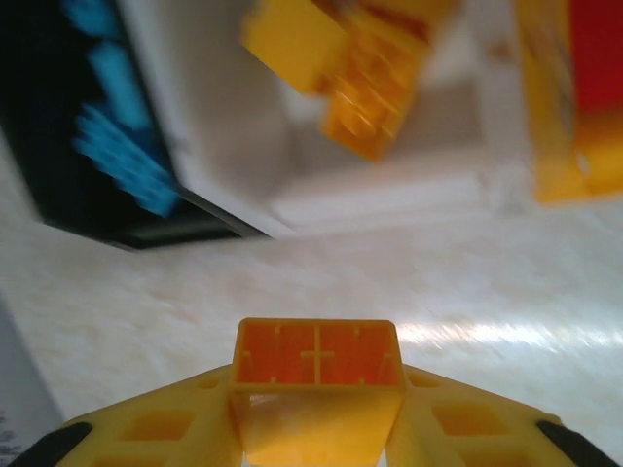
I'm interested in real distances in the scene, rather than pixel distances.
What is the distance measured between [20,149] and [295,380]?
211 millimetres

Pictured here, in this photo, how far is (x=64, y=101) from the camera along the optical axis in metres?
0.224

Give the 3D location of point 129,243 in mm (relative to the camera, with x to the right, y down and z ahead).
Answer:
(-117, 4, 246)

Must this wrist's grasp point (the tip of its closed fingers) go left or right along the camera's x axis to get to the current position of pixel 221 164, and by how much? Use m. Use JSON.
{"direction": "left", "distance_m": 0.038}

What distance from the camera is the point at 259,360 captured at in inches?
3.18

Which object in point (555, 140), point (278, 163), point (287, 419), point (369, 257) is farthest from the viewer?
point (369, 257)

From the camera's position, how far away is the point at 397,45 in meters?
0.151

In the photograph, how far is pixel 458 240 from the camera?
0.194 meters

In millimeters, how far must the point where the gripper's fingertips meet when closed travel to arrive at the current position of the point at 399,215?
94

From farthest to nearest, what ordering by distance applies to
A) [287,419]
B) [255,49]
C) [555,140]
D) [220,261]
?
1. [220,261]
2. [255,49]
3. [555,140]
4. [287,419]

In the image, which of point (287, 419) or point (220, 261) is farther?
point (220, 261)

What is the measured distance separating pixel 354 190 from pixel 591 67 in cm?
8.8

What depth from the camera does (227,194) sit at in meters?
0.162

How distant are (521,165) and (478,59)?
0.038 meters

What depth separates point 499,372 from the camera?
21.0cm

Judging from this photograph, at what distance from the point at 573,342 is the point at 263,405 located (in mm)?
178

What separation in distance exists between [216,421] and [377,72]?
144mm

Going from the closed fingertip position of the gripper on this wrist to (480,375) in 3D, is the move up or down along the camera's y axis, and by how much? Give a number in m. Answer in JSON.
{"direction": "down", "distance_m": 0.043}

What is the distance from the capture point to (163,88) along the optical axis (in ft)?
0.469

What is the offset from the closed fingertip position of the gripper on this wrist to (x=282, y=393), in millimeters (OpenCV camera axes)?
(-6, -5, -18)

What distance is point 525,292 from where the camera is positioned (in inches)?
7.44

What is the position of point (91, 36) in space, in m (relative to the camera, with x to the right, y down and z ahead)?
(-0.127, -0.116, 0.218)

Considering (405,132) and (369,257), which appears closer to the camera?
(405,132)

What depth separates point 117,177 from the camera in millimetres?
223

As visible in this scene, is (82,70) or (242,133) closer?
(242,133)

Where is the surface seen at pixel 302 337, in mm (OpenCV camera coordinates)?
(-2, 21, 82)

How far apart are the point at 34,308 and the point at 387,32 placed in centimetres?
47.9
